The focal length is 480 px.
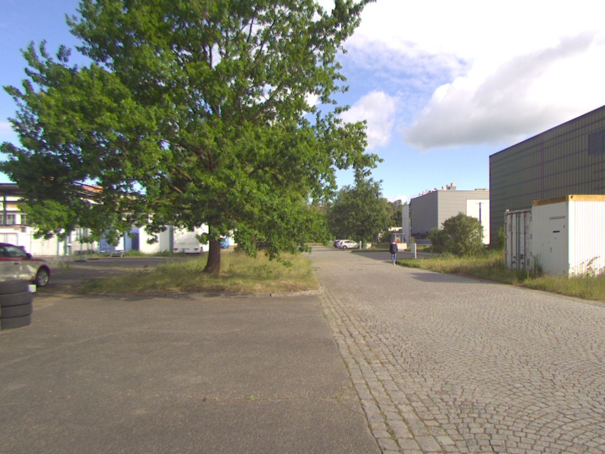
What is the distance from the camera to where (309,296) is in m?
13.4

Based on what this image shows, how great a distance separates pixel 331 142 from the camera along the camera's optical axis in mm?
14866

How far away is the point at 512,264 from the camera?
61.3 ft

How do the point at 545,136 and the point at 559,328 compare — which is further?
the point at 545,136

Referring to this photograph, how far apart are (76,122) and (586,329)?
10720 mm

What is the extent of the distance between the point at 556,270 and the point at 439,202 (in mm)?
57242

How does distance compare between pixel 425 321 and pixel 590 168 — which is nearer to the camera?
pixel 425 321

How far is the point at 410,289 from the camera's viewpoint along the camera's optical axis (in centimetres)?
1427

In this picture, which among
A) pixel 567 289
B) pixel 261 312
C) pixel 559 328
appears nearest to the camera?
pixel 559 328

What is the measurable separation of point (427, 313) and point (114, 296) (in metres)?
8.67

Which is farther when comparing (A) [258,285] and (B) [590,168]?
(B) [590,168]

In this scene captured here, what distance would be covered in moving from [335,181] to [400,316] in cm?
557

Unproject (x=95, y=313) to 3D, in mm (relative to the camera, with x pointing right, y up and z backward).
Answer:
(-4311, -1747, -10327)

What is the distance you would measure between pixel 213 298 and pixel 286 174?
258 inches

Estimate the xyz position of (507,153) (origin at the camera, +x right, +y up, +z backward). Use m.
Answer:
(21.01, 7.21, -47.49)

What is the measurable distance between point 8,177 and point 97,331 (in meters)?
6.61

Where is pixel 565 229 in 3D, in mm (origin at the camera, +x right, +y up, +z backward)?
(8516, -68, -14800)

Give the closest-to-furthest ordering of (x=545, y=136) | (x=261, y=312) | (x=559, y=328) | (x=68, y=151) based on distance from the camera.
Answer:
(x=559, y=328)
(x=261, y=312)
(x=68, y=151)
(x=545, y=136)

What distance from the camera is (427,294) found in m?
12.9

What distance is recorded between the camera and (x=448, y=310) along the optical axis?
393 inches

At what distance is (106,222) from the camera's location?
12.7 meters

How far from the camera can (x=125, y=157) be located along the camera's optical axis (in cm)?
1167

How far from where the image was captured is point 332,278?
19.4 metres
